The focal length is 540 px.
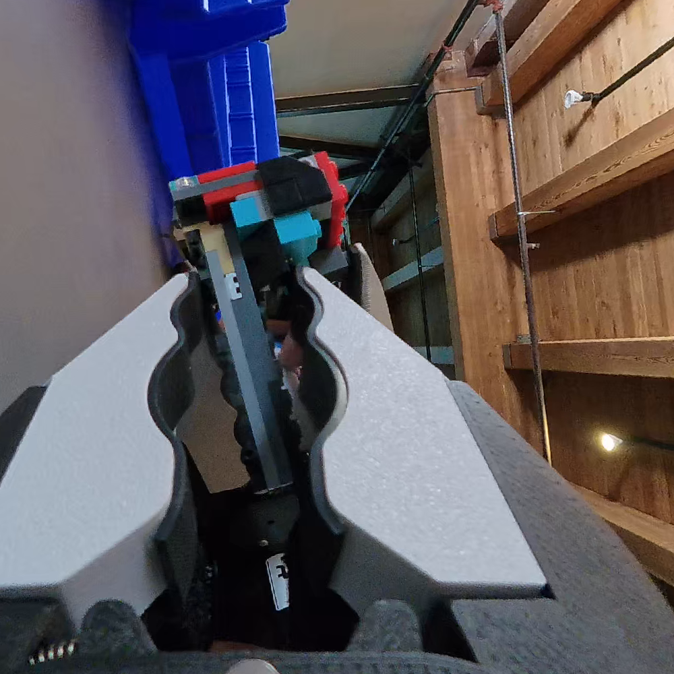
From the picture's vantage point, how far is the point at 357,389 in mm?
94

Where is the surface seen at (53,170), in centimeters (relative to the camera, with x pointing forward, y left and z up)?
(17.6, 10.1, 6.0)

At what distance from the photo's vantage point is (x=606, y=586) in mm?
70

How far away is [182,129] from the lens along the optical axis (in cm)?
38.0

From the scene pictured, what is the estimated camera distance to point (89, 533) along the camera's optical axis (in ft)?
0.213

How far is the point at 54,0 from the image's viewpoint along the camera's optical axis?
0.194 metres

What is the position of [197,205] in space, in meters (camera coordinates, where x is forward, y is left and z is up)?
(0.135, 0.037, 0.034)

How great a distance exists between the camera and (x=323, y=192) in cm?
13.9

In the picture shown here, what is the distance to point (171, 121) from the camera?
0.376 m

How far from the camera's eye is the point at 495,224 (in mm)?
5258

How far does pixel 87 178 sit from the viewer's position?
21.7 cm
